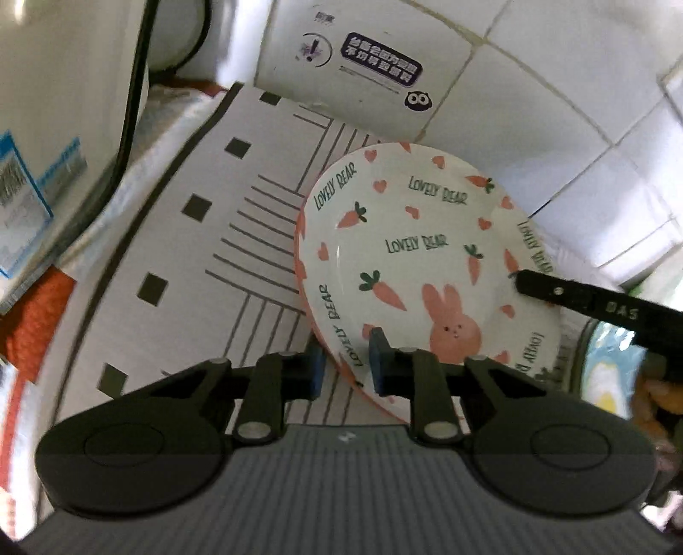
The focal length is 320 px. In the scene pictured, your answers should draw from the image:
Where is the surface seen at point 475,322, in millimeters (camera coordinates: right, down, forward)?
(90, 40, 205)

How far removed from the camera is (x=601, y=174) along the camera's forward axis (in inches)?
8.59

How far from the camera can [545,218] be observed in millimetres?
287

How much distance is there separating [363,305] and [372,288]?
1.4 cm

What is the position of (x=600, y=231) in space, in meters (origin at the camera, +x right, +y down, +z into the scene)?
(0.288, -0.038, 0.272)

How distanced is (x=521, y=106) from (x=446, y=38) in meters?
0.080

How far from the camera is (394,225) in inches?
8.55

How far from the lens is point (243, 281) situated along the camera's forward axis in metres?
0.173

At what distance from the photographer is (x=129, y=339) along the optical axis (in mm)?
138

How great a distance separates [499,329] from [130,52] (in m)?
0.297

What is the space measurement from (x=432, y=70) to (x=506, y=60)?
0.058 metres

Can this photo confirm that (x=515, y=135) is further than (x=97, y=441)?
Yes

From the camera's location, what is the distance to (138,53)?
3.64 inches

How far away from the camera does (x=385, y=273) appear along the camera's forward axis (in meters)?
0.199

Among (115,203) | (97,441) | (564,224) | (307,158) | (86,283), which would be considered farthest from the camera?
(564,224)

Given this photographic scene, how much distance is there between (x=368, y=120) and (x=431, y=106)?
0.181ft

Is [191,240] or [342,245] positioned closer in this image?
[191,240]

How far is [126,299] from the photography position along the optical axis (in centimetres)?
14.6

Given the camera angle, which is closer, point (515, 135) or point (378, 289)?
point (378, 289)

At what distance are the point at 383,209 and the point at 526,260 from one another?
0.410 feet

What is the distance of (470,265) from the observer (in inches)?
8.83

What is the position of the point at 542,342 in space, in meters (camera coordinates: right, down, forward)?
(0.141, 0.055, 0.190)

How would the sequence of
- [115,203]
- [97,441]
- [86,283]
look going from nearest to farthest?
1. [97,441]
2. [86,283]
3. [115,203]
